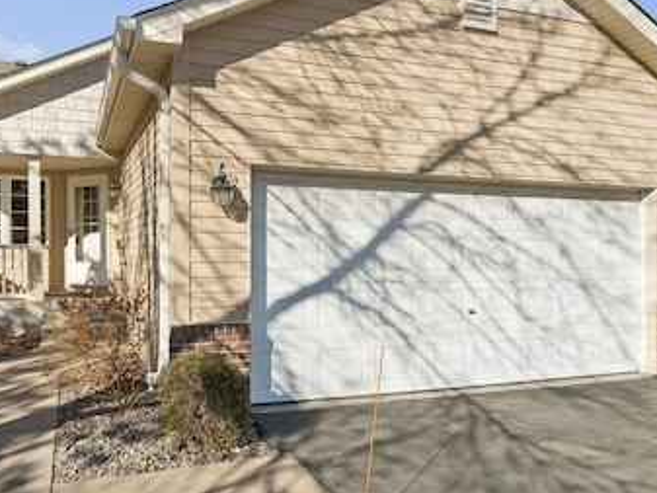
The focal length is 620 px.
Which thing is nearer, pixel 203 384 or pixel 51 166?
pixel 203 384

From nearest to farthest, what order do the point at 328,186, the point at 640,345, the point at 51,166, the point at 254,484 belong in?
1. the point at 254,484
2. the point at 328,186
3. the point at 640,345
4. the point at 51,166

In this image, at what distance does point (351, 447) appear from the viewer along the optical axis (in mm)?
5751

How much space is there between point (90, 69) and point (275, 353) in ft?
25.6

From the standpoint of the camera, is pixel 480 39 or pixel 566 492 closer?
pixel 566 492

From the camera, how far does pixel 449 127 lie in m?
7.32

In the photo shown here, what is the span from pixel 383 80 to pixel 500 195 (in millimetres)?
2200

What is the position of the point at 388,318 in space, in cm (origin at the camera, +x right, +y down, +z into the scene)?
(67, 81, 735)

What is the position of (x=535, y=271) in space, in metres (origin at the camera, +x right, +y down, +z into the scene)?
(2.60, 0.29, 8.20)

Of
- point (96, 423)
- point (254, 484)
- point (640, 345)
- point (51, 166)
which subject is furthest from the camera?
point (51, 166)

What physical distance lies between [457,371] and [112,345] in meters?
4.11

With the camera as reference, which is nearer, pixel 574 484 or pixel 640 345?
pixel 574 484

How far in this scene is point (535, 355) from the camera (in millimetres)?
8300

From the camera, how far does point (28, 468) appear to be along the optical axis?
4.94 meters

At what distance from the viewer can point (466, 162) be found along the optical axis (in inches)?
294

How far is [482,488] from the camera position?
5035 mm

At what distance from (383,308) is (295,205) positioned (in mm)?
1603

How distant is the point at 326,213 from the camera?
6988 mm

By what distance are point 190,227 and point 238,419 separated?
1.93 m

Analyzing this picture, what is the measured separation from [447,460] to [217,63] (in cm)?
437

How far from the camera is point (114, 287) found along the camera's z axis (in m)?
8.72

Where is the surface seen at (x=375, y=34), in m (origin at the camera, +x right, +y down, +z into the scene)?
(0.52, -2.42, 6.89)

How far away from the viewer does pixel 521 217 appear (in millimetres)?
8115
